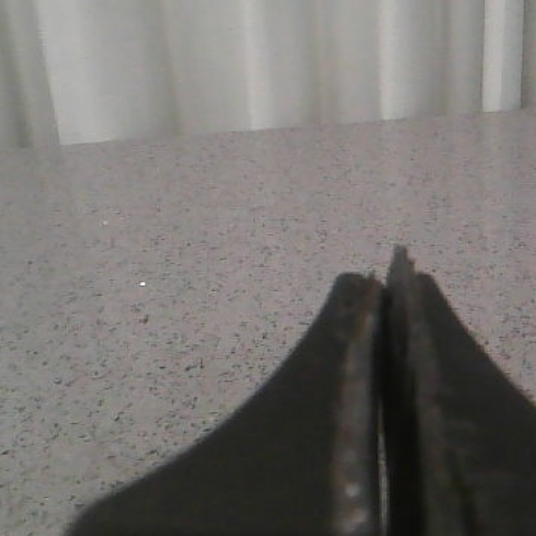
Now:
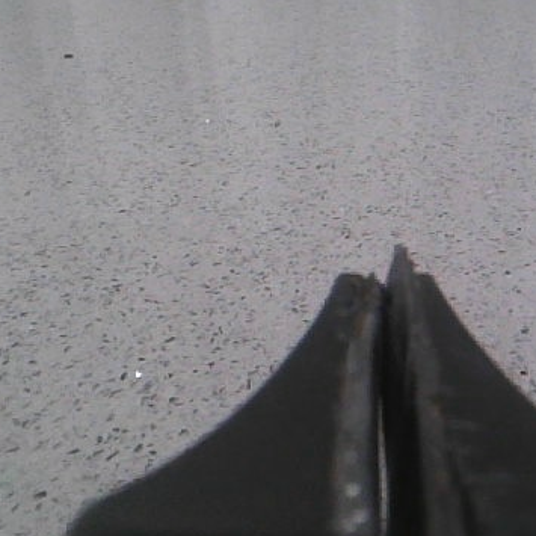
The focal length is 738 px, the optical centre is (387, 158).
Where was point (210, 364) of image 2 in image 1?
out of view
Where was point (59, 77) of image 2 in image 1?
out of view
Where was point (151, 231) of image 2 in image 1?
[35, 477]
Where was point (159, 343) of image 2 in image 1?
out of view
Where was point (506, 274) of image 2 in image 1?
hidden
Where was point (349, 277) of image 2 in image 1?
on the gripper
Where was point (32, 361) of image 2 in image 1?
out of view
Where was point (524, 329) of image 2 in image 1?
hidden
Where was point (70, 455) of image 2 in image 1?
out of view
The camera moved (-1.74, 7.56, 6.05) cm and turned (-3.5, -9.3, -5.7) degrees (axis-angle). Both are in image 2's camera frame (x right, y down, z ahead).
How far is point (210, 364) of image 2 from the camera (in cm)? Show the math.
In image 1: out of view, so can't triangulate
Estimated depth ≈ 22.4 cm
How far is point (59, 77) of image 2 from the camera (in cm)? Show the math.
In image 1: out of view, so can't triangulate
Estimated depth ≈ 46.3 cm
